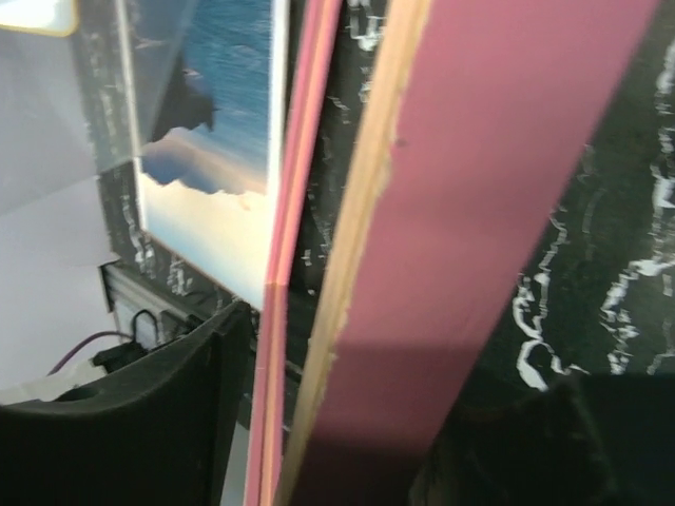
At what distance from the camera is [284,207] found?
1.336ft

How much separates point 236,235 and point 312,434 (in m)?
0.44

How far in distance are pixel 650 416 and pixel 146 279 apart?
762 millimetres

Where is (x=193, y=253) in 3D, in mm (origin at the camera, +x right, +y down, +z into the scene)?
(-183, 1, 578)

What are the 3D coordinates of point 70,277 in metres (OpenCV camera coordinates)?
(-0.476, 0.044, 0.802)

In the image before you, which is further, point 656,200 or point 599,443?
point 656,200

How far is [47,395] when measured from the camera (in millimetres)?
470

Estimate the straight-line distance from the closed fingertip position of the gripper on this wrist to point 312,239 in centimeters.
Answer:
27.0

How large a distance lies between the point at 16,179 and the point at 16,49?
193mm

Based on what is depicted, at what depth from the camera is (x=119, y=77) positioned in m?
0.59

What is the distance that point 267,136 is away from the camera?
41.7 centimetres

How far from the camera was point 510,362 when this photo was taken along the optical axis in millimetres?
311

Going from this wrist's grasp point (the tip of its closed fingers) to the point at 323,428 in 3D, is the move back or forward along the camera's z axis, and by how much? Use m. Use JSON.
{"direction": "back", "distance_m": 0.079}

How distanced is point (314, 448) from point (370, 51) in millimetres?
305

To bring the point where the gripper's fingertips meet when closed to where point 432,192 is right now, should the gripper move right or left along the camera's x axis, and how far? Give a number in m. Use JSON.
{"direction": "right", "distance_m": 0.021}

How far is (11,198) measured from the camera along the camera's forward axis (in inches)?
27.80

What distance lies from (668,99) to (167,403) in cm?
25.4

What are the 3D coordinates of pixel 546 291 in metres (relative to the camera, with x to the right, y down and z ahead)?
(0.129, 0.024, 0.282)

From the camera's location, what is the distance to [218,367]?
9.3 centimetres

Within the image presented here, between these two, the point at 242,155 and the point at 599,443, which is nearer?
the point at 599,443

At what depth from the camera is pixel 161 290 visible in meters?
0.69

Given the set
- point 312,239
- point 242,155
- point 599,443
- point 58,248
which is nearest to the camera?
point 599,443

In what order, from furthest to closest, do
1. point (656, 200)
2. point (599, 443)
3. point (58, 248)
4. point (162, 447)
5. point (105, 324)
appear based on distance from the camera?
point (105, 324)
point (58, 248)
point (656, 200)
point (162, 447)
point (599, 443)

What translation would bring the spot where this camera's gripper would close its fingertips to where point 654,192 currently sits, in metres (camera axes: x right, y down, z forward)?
(0.169, -0.050, 0.081)

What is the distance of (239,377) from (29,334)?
0.84 m

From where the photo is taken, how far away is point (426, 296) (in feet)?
0.20

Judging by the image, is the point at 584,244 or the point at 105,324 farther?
the point at 105,324
